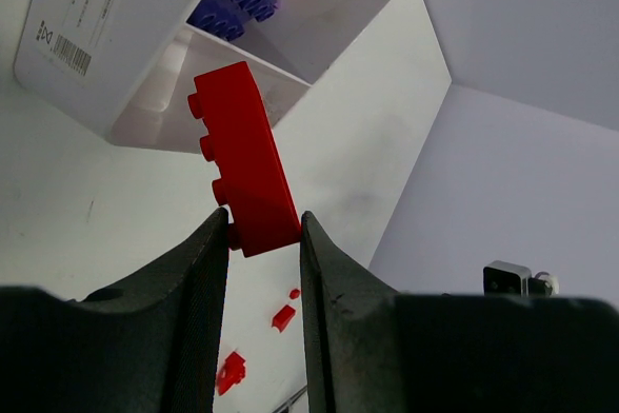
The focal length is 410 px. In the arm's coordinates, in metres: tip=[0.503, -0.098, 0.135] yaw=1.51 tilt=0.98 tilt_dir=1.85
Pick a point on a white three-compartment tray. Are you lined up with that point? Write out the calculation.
White three-compartment tray: pixel (103, 25)
Spot straight below the gripper: (74, 118)
Error right in the image ≈ -0.007 m, after correcting for the viewing angle (in raw pixels, the point is right of the landing spot)
Error up in the image ≈ 0.059 m
Image right, in the arm's axes = (cos(yaw), sin(yaw)) = (cos(1.51), sin(1.51)) = (0.061, 0.998)
Image up, in the arm's axes = (-sin(yaw), cos(yaw)) = (-0.998, 0.061)
Move = error right × image right + error up × image up = -0.007 × (0.061, 0.998) + 0.059 × (-0.998, 0.061) = (-0.059, -0.003) m
New position = tip + move = (0.503, -0.098) + (-0.059, -0.003) = (0.444, -0.101) m
Length of the move = √((-0.059)² + (-0.003)²) = 0.059 m
Lined up (within 0.02 m)? 0.059 ≥ 0.02, so no
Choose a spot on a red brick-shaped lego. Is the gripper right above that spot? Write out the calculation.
Red brick-shaped lego: pixel (246, 158)
Spot straight below the gripper: (74, 118)
Error right in the image ≈ -0.004 m
Error up in the image ≈ 0.025 m, after correcting for the viewing angle (in raw pixels, the point is below the landing spot)
Image right, in the arm's axes = (cos(yaw), sin(yaw)) = (cos(1.51), sin(1.51)) = (0.061, 0.998)
Image up, in the arm's axes = (-sin(yaw), cos(yaw)) = (-0.998, 0.061)
Move = error right × image right + error up × image up = -0.004 × (0.061, 0.998) + 0.025 × (-0.998, 0.061) = (-0.025, -0.002) m
New position = tip + move = (0.503, -0.098) + (-0.025, -0.002) = (0.478, -0.100) m
Length of the move = √((-0.025)² + (-0.002)²) = 0.025 m
Lined up (within 0.02 m)? 0.025 ≥ 0.02, so no
